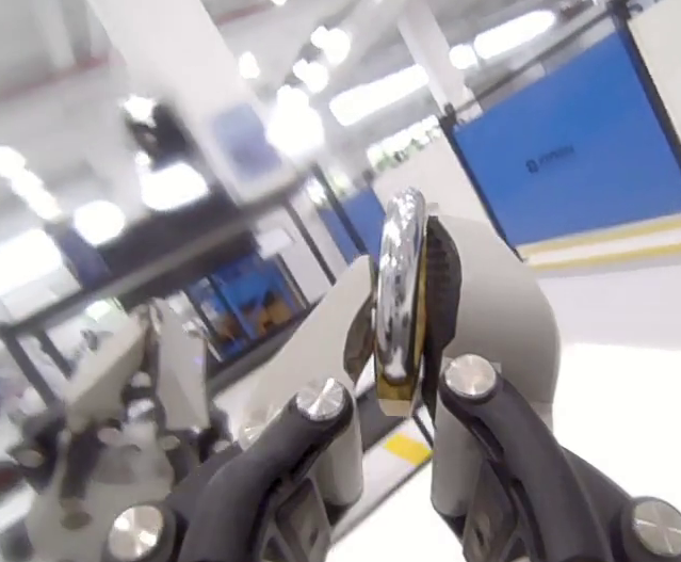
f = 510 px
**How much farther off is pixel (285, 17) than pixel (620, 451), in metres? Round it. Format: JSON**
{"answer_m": 3.9}

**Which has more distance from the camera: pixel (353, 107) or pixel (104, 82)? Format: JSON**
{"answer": "pixel (353, 107)"}

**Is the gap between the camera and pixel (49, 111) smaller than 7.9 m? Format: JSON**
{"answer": true}

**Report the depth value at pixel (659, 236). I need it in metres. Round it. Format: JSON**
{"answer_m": 2.4}

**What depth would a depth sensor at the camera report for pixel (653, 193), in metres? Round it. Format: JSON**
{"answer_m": 2.3}

